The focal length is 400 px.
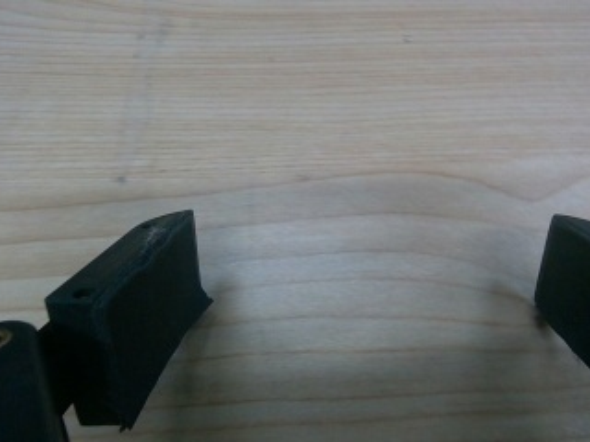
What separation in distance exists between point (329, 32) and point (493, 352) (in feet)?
0.399

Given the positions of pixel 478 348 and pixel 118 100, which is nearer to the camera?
pixel 478 348

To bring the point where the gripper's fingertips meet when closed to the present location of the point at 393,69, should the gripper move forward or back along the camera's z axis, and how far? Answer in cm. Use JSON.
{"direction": "forward", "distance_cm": 2.4}

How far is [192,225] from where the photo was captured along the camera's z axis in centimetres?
9.1

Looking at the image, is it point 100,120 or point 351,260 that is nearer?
point 351,260

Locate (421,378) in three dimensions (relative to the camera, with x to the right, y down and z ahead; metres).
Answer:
(0.030, 0.037, 0.092)

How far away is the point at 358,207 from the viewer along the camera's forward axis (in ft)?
0.374

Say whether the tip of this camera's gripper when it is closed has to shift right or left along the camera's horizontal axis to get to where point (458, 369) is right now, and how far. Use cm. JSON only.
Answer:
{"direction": "right", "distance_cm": 1.9}

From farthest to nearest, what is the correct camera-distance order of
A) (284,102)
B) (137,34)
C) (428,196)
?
(137,34), (284,102), (428,196)

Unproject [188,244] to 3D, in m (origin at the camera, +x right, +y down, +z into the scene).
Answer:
(-0.022, 0.005, 0.088)

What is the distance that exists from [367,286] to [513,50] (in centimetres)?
10.3

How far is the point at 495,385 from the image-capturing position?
89mm

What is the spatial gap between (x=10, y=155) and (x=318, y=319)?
11.2cm

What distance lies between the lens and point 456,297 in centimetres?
9.9

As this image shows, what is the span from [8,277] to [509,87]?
16.2 centimetres

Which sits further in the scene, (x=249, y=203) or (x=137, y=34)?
(x=137, y=34)

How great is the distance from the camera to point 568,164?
0.113 m

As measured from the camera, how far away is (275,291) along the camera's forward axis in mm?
106

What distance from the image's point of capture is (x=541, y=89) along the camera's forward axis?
12.6 centimetres

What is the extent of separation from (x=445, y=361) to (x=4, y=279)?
0.118 meters

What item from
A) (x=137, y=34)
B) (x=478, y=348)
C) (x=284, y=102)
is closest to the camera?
(x=478, y=348)

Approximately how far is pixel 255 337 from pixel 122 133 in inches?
3.19

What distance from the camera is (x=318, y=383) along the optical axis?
94 millimetres

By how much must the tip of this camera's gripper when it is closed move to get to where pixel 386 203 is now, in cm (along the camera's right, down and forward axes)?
(0.6, -1.3, 0.1)

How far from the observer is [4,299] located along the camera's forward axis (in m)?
0.113

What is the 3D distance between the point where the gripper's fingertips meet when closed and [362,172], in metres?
0.023

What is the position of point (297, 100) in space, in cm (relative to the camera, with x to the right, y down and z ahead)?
(0.1, -4.0, 13.4)
